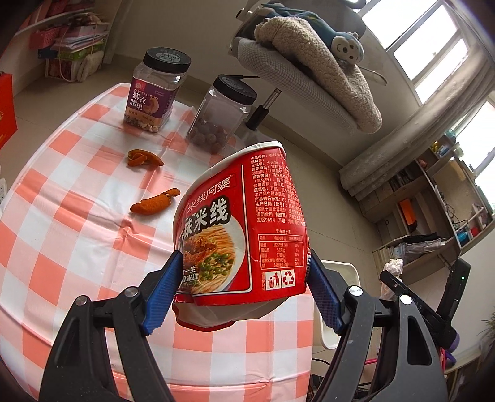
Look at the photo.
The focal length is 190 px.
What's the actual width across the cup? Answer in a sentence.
I'd estimate 0.074 m.
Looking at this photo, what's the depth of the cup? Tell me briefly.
Around 0.089 m.
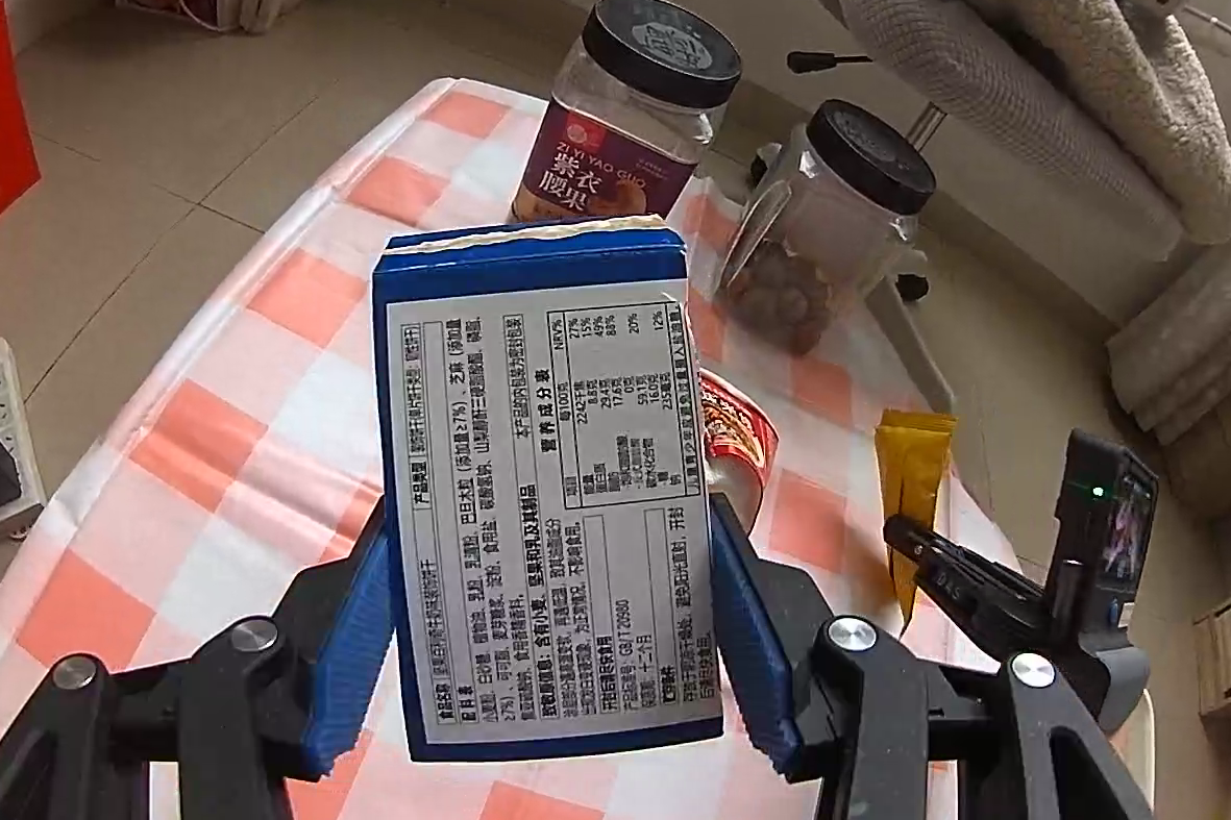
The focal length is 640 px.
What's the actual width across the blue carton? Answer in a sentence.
I'd estimate 0.055 m.
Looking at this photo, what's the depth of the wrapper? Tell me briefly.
Around 0.320 m.
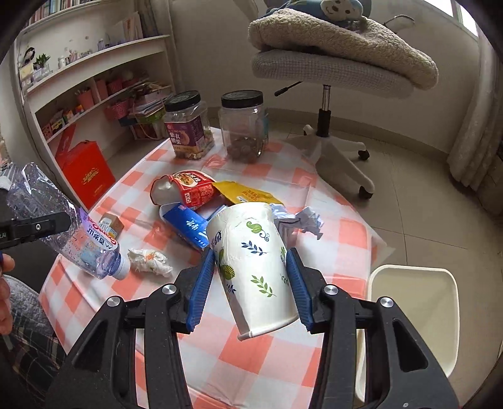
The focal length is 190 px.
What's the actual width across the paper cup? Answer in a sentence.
I'd estimate 0.041 m.
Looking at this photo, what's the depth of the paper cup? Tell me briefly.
Around 0.101 m.
